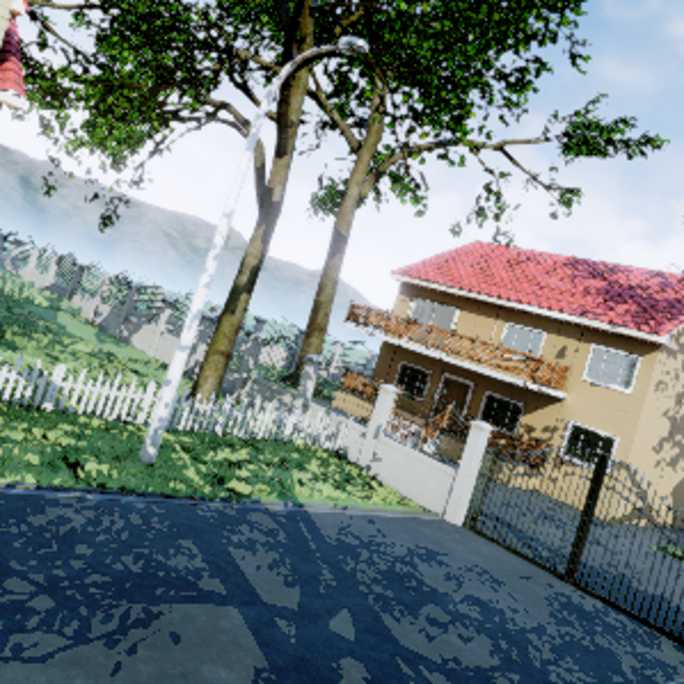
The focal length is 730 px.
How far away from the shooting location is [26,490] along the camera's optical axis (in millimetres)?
11613

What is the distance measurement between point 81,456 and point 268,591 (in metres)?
4.88

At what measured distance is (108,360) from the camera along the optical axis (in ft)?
80.7

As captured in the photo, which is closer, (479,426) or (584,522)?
(584,522)

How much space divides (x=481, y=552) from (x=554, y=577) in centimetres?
163

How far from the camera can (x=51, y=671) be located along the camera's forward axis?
7262 millimetres

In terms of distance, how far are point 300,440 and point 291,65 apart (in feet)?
34.8

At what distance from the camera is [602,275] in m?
31.4

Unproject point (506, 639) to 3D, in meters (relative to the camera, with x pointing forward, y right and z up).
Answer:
(11.87, 2.56, -4.51)

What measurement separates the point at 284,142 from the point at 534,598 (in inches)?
535

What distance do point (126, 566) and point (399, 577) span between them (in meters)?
5.01

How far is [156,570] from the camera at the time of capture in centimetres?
1019

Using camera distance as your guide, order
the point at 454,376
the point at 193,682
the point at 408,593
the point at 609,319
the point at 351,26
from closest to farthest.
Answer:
the point at 193,682
the point at 408,593
the point at 351,26
the point at 609,319
the point at 454,376

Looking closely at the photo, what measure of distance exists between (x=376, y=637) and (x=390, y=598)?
162cm

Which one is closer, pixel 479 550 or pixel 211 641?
pixel 211 641

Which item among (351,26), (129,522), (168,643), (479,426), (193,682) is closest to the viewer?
(193,682)

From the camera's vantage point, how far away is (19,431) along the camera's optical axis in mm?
13841

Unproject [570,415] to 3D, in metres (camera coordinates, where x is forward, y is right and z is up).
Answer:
(27.98, 8.65, -2.60)

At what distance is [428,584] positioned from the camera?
1324cm

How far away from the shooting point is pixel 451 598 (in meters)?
12.9

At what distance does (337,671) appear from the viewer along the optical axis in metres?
9.08

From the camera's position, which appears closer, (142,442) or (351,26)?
(142,442)

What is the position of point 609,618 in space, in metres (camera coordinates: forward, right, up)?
(14.72, 5.17, -5.22)
